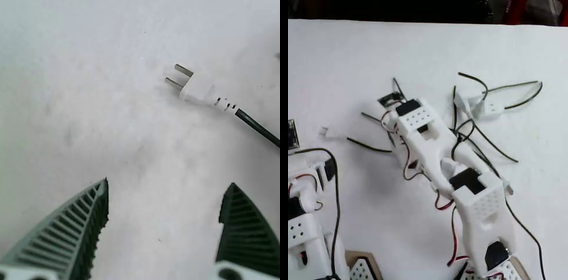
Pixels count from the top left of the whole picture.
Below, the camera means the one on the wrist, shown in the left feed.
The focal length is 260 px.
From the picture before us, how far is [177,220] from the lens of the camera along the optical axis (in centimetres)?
15.9

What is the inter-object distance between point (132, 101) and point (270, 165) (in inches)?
3.61

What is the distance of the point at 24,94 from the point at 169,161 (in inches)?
4.07

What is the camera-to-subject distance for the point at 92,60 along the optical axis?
0.175m

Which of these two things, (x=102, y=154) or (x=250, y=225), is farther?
(x=102, y=154)

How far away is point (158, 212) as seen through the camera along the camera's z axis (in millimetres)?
159

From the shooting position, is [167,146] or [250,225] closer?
[250,225]

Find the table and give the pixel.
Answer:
(24,87)

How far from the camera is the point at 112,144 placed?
0.540 ft

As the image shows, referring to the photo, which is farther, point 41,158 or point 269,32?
point 269,32

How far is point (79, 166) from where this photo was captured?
6.36 inches

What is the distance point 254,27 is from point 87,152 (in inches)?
5.39

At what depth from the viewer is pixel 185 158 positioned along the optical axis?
0.165 meters

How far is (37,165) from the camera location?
0.527 feet

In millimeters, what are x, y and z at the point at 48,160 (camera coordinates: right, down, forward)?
(-57, 13, 161)

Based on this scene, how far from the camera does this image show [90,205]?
10.8cm

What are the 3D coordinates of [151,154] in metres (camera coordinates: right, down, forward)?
(0.007, 0.009, 0.165)
